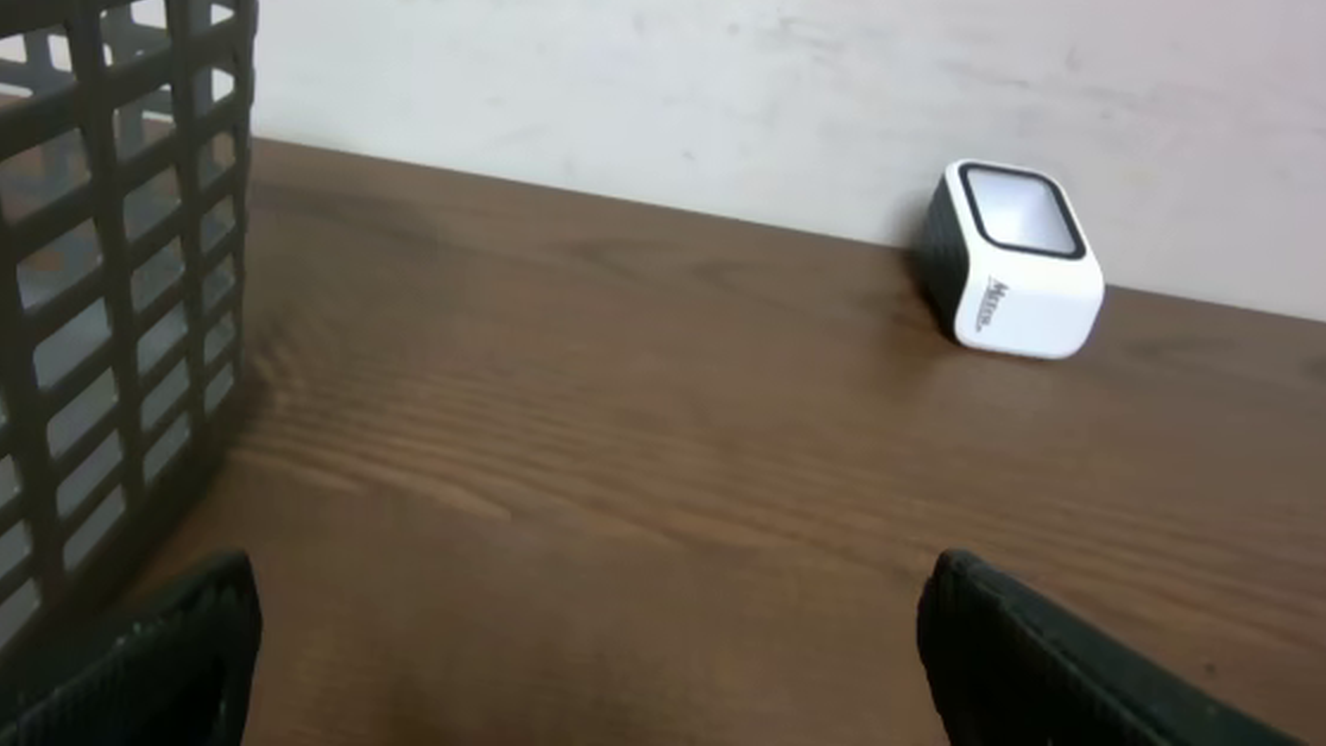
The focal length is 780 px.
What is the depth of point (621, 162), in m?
0.598
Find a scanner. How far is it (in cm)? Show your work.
Pixel: (1013, 260)
Endpoints: (913, 244), (1101, 276)
Size in the image = sqrt((1101 - 913)^2 + (276 - 244)^2) = 191 px
Real size: about 12.1 cm
Depth = focal length * real size / size in the image = 780 * 12.1 / 191 = 49.4 cm
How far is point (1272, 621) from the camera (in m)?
0.328
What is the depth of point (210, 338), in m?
0.265
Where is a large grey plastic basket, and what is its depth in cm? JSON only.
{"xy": [32, 248], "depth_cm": 16.5}
